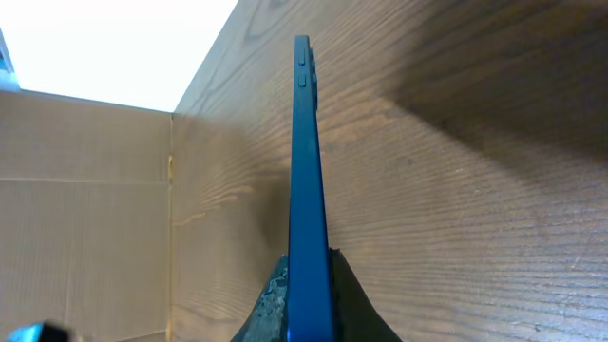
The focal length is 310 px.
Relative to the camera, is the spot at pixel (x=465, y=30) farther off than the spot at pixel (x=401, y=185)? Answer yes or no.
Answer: No
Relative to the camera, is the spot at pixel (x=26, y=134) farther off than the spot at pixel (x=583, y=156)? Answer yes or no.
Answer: Yes
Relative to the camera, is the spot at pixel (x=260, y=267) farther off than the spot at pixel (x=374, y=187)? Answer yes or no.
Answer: Yes
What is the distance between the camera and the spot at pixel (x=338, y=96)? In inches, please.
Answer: 11.9 inches
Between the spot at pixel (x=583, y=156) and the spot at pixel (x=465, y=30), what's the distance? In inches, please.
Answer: 4.1 inches
